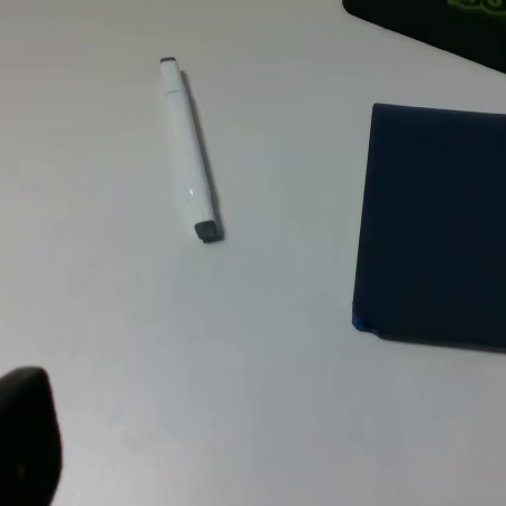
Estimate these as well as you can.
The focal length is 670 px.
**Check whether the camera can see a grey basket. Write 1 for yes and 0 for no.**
0

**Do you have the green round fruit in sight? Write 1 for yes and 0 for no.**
0

